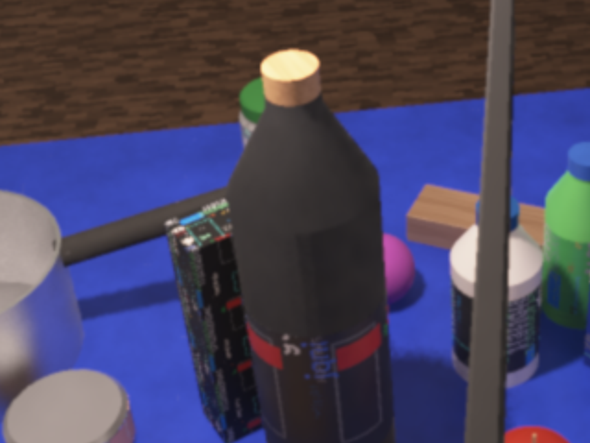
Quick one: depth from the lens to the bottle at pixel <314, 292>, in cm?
65.6 cm
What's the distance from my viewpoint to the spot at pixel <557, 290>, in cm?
86.5 cm
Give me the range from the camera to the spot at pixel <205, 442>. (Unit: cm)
82.9 cm
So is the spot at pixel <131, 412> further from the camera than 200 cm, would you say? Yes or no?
No
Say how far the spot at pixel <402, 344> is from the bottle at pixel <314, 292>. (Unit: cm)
24.5 cm
